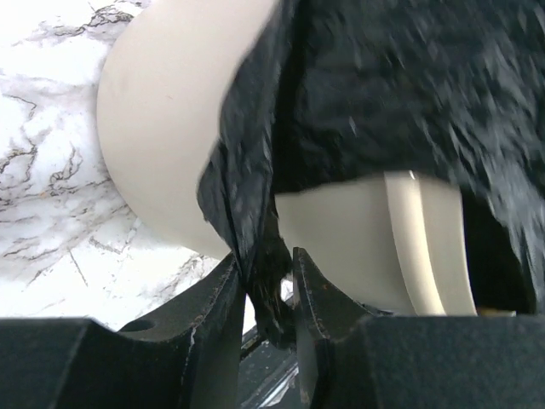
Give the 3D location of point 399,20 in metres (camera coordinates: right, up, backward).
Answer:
(0.033, 0.048, -0.094)

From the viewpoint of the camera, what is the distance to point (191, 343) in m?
0.064

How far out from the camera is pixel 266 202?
114mm

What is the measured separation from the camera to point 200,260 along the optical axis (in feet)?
1.129

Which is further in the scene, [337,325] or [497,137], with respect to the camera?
[497,137]

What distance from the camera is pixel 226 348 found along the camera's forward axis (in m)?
0.102

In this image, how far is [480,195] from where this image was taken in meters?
0.099

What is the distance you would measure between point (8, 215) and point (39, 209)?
17mm

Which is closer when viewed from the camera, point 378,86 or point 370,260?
point 378,86

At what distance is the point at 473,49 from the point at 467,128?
20 mm

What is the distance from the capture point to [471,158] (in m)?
0.096

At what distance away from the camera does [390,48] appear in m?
0.096

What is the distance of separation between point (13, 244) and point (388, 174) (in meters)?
0.240

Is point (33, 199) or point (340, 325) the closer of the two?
point (340, 325)

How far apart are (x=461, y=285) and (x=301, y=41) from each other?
0.292 feet

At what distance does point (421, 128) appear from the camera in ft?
0.317

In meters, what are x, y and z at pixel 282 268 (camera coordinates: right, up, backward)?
(0.003, -0.022, -0.125)

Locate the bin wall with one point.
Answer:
[170, 128]
